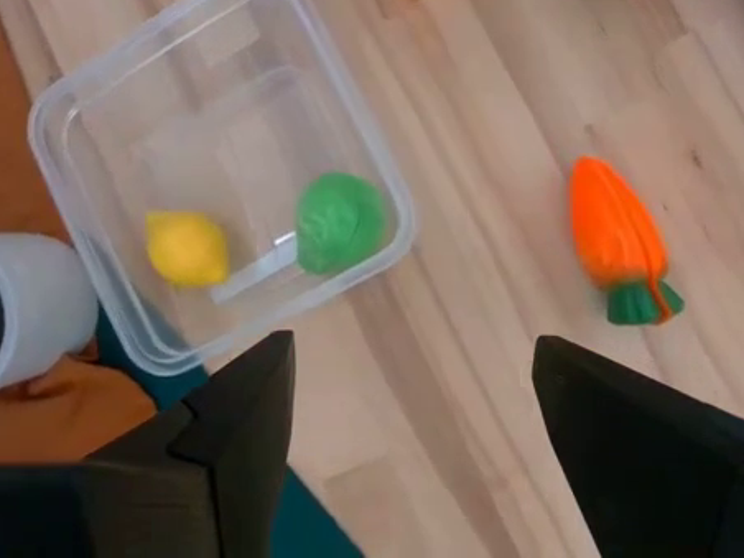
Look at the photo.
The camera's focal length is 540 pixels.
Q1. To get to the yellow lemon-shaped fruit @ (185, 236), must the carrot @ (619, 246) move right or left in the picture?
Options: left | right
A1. left

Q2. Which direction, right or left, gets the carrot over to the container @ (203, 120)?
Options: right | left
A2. left

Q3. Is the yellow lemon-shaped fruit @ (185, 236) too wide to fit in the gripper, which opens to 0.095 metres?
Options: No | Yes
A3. No

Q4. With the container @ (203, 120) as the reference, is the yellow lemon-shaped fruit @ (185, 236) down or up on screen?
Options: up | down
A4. down

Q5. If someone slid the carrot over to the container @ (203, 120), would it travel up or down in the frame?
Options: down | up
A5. up

